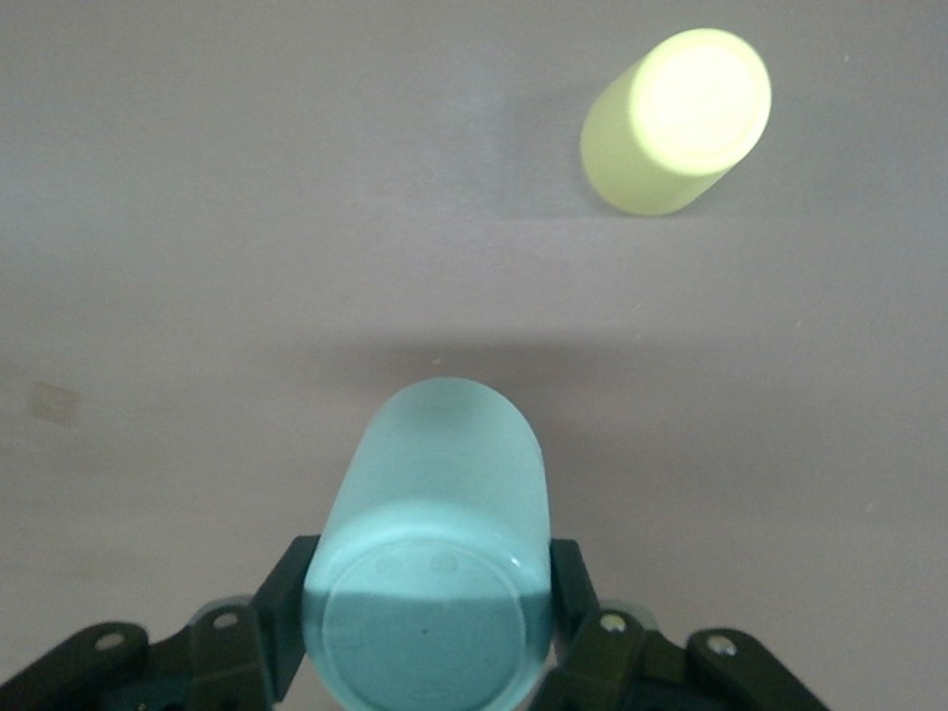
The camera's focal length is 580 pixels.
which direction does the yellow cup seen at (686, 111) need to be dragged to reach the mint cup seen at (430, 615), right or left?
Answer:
left
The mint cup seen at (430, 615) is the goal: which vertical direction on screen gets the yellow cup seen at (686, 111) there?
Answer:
down
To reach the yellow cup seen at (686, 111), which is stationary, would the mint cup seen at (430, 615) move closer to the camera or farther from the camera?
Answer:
farther
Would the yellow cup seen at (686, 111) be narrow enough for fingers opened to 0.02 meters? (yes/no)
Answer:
no
